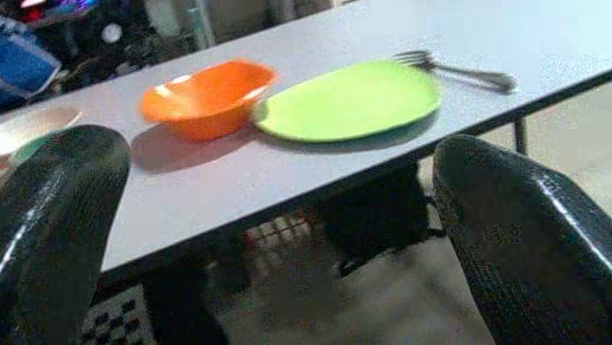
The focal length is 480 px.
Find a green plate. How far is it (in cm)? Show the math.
Pixel: (368, 98)
Edges: (258, 126), (435, 81)
Span in the image = √((435 − 258)² + (126 − 81)²) = 183 px
Physical span ≈ 21.4 cm
Depth = focal length × physical span ÷ span in the image = 480 × 21.4 ÷ 183 = 56.1 cm
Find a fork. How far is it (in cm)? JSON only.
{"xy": [420, 58], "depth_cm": 64.2}
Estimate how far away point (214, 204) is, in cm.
44.5
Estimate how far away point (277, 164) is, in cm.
48.7
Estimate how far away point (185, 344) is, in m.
0.93
